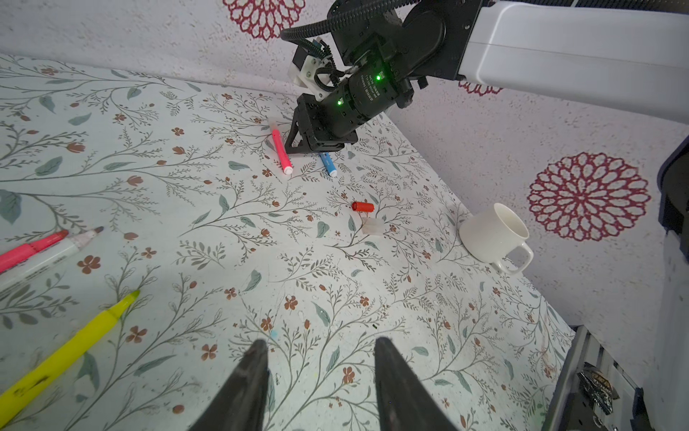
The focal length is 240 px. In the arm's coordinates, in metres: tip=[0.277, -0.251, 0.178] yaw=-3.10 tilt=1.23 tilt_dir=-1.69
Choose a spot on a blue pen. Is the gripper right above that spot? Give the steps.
Blue pen: pixel (328, 160)
Going straight down, the gripper lands at: (241, 404)
Error right in the image ≈ 0.086 m
Error up in the image ≈ 0.355 m
Image right, in the arm's axes = (cos(yaw), sin(yaw)) = (cos(-3.10), sin(-3.10)) = (-0.999, -0.042)
Image up, in the arm's axes = (-sin(yaw), cos(yaw)) = (0.042, -0.999)
Move = error right × image right + error up × image up = 0.086 × (-0.999, -0.042) + 0.355 × (0.042, -0.999) = (-0.071, -0.358) m
Target = tip + move = (0.277, -0.251) + (-0.071, -0.358) = (0.206, -0.609) m
Distance to move = √((-0.071)² + (-0.358)²) = 0.365 m
Lined up (within 0.02 m)? 0.365 ≥ 0.02, so no
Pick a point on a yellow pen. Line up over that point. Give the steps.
Yellow pen: pixel (46, 370)
Going straight down, the gripper lands at: (241, 404)
Error right in the image ≈ -0.140 m
Error up in the image ≈ 0.012 m
Image right, in the arm's axes = (cos(yaw), sin(yaw)) = (cos(-3.10), sin(-3.10)) = (-0.999, -0.042)
Image up, in the arm's axes = (-sin(yaw), cos(yaw)) = (0.042, -0.999)
Move = error right × image right + error up × image up = -0.140 × (-0.999, -0.042) + 0.012 × (0.042, -0.999) = (0.140, -0.006) m
Target = tip + move = (0.277, -0.251) + (0.140, -0.006) = (0.417, -0.257) m
Distance to move = √(0.140² + (-0.006)²) = 0.140 m
Lined up to begin with (within 0.02 m)? 0.140 ≥ 0.02, so no
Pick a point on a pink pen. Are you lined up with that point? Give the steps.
Pink pen: pixel (283, 157)
Going straight down, the gripper lands at: (241, 404)
Error right in the image ≈ -0.001 m
Error up in the image ≈ 0.311 m
Image right, in the arm's axes = (cos(yaw), sin(yaw)) = (cos(-3.10), sin(-3.10)) = (-0.999, -0.042)
Image up, in the arm's axes = (-sin(yaw), cos(yaw)) = (0.042, -0.999)
Move = error right × image right + error up × image up = -0.001 × (-0.999, -0.042) + 0.311 × (0.042, -0.999) = (0.014, -0.311) m
Target = tip + move = (0.277, -0.251) + (0.014, -0.311) = (0.291, -0.562) m
Distance to move = √(0.014² + (-0.311)²) = 0.311 m
Lined up (within 0.02 m)? 0.311 ≥ 0.02, so no
